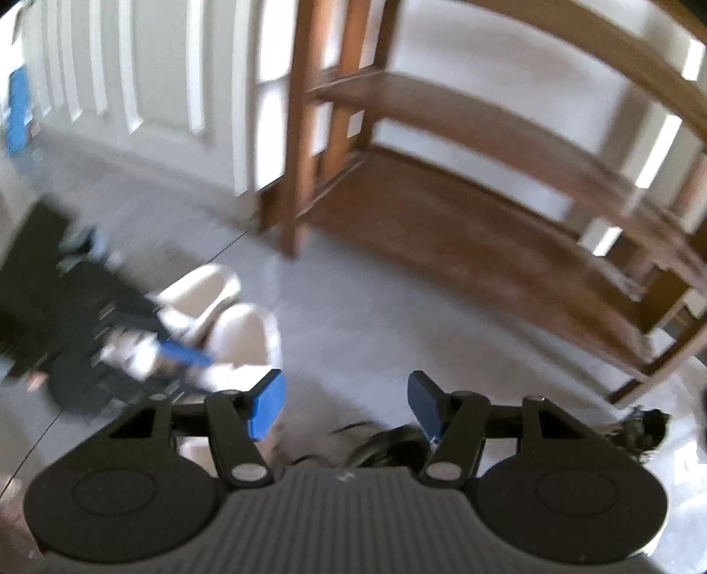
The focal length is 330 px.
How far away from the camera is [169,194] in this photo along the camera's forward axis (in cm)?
71.1

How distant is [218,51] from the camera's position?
0.44m

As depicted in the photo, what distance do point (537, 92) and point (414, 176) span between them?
356 millimetres

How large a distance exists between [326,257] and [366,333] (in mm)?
183

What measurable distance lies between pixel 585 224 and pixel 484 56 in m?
0.47

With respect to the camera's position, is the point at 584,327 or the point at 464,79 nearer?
the point at 584,327

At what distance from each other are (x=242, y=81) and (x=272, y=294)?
1.285ft

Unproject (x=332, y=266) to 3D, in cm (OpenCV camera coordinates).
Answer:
(-3.6, -6.6, 61.2)

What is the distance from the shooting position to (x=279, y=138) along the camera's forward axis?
0.53 meters

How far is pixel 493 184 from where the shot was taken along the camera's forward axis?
2.431 feet

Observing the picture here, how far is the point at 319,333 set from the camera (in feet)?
1.68

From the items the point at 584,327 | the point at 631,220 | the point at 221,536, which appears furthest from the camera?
the point at 584,327

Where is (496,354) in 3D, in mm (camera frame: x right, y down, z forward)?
(245, 91, 527)

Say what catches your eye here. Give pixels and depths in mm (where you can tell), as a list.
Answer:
- dark shoe (384, 445)
- white door (132, 88): 596 mm

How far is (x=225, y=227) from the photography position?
2.128 feet

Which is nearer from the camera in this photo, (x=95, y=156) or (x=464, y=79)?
(x=464, y=79)

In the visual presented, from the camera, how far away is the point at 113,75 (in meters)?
0.58

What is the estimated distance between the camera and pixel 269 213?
67.0 centimetres
